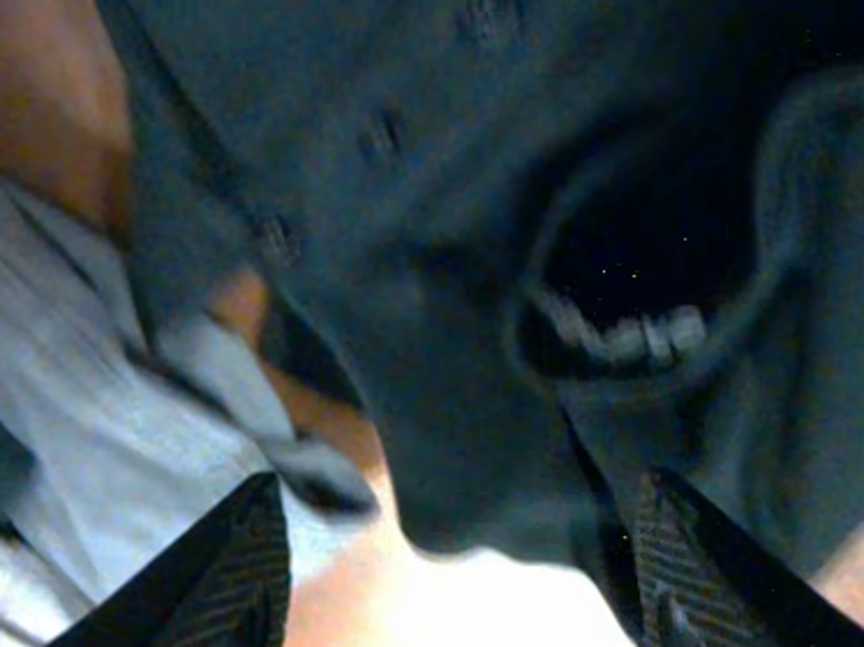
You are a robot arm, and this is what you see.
How far ahead along the tool axis is the black cloth @ (463,35) from the TCP?
3.1 inches

Please report the distance between the lens and the grey garment @ (1,276).
7.5 inches

Would lining up on the grey garment @ (1,276) mean heading right?
no

Tell me whether the hand should shift up or down, as the wrist camera sees it, to point at the black cloth @ (463,35).
up

